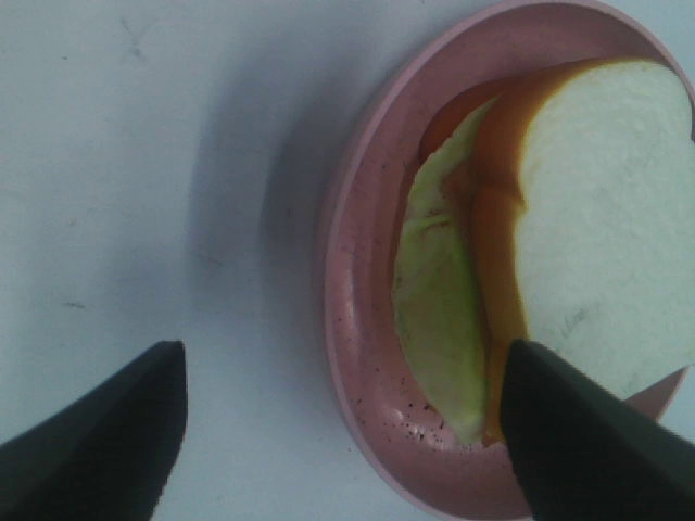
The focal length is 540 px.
**Going 10 centimetres along the direction the fingers point: short of the sandwich at (586, 238) still?**
No

**For the sandwich at (586, 238), what's the left/right correction for the gripper? A rough figure will do. Spell it out.**
Right: nine centimetres

**What is the current distance between the fingertips and the pink plate at (363, 327)? A rough figure will do. Spell it out.**
Nine centimetres

